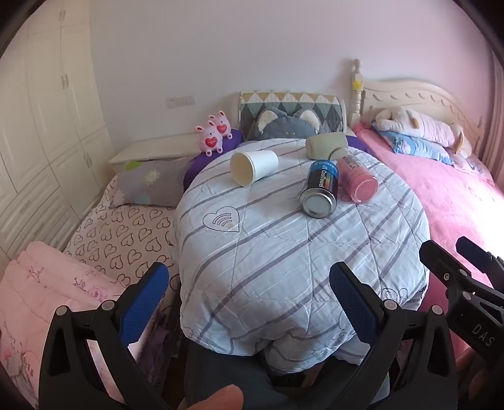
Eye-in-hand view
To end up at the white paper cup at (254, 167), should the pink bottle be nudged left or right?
left
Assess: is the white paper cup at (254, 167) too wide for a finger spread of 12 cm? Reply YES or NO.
NO
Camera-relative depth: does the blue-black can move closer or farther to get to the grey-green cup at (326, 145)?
farther
